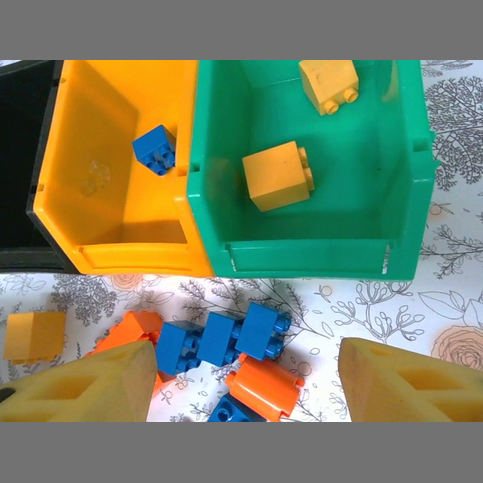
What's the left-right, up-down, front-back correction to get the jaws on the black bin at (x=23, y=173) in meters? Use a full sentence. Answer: Relative to the jaws and in their own frame, the black bin at (x=23, y=173) is 0.23 meters left, 0.01 meters up and 0.24 meters forward.
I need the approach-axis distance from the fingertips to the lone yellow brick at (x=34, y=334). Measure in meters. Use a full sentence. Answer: Along the tool axis, the lone yellow brick at (x=34, y=334) sits beyond the tool tip by 0.12 meters.
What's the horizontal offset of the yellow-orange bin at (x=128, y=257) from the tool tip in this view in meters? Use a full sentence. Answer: Centering the tool tip on the yellow-orange bin at (x=128, y=257) calls for a sideways translation of 0.09 meters left.
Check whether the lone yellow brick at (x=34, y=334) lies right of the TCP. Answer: No
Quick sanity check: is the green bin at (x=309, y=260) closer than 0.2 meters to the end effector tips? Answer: Yes
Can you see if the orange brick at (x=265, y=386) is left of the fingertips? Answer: No
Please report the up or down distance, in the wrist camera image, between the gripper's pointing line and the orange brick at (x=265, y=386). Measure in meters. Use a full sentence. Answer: The up/down move of the end effector in its own frame that lines it up with the orange brick at (x=265, y=386) is 0.08 meters down.
